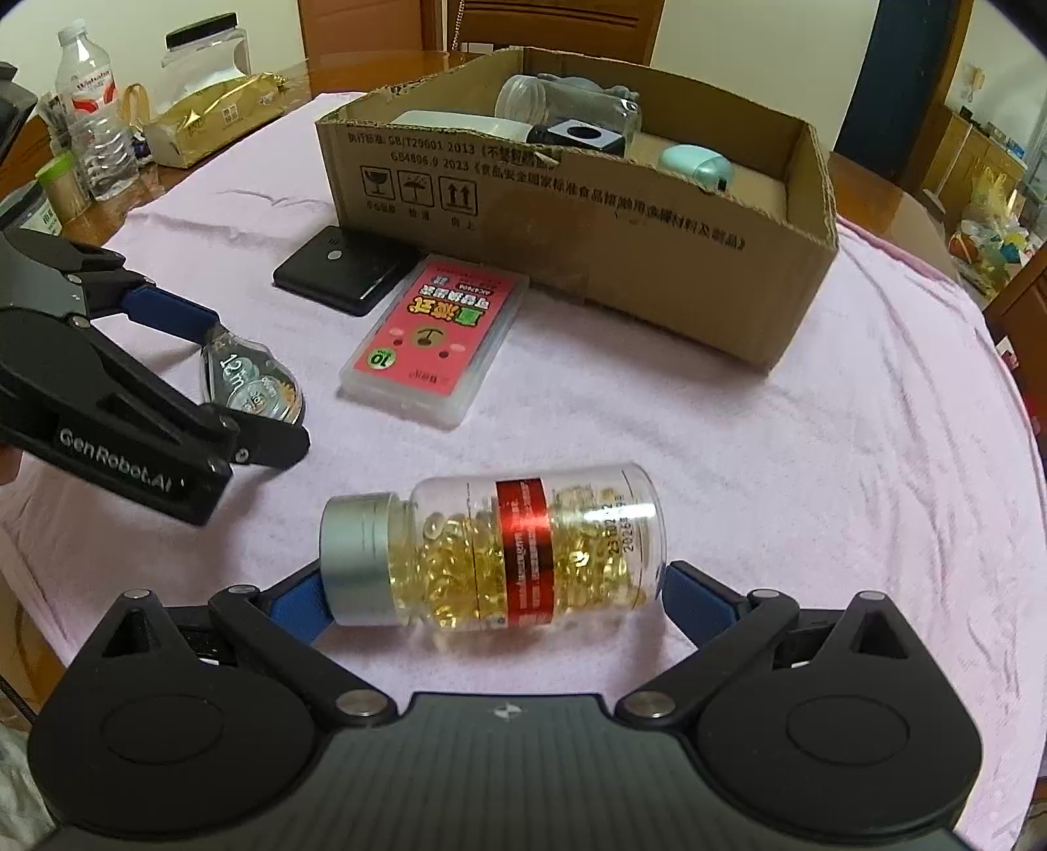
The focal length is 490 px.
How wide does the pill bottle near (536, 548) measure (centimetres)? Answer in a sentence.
The span of the pill bottle near (536, 548) from edge to edge is 4.3 centimetres.
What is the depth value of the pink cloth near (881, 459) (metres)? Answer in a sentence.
Along the camera's viewing axis, the pink cloth near (881, 459) is 0.187 metres out.
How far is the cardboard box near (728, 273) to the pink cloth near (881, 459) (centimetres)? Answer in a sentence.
As the crow flies, the cardboard box near (728, 273) to the pink cloth near (881, 459) is 12.0 centimetres.
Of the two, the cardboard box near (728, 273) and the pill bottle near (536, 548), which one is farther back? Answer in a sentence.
Of the pair the cardboard box near (728, 273) and the pill bottle near (536, 548), the one farther out is the cardboard box.
